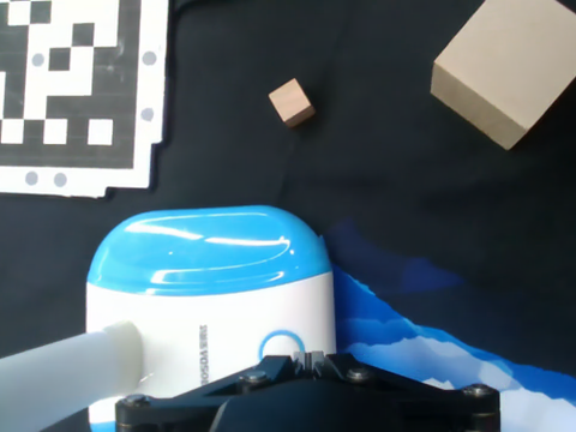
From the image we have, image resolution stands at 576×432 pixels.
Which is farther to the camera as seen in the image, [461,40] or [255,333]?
[255,333]

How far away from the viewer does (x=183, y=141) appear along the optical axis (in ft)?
1.206

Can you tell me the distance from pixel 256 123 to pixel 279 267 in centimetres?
9.9

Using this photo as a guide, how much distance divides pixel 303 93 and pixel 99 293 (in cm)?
17.7

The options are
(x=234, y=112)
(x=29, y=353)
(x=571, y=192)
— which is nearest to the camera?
(x=29, y=353)

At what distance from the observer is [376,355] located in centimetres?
33.2

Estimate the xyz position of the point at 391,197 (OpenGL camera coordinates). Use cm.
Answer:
(6.5, 1.2, -33.4)

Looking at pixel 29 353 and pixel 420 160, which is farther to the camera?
pixel 420 160

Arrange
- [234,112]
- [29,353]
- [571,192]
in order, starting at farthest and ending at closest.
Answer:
[234,112], [571,192], [29,353]

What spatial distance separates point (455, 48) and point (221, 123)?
0.523 feet

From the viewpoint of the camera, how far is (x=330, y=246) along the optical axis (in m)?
0.342

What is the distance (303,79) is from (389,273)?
0.446ft

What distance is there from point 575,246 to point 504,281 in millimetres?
45

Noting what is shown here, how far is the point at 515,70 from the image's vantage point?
0.265 meters

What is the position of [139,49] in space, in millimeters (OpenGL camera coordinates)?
(-101, 113, -376)

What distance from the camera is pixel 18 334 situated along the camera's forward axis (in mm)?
388

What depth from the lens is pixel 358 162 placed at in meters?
0.340

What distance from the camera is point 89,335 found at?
0.308m

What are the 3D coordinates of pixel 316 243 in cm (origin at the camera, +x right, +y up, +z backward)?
(1.7, -1.6, -32.9)

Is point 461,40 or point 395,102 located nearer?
point 461,40

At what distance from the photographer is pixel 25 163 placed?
392 millimetres

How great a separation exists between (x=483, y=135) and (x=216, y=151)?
0.170m

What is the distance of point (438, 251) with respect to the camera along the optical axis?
1.071ft
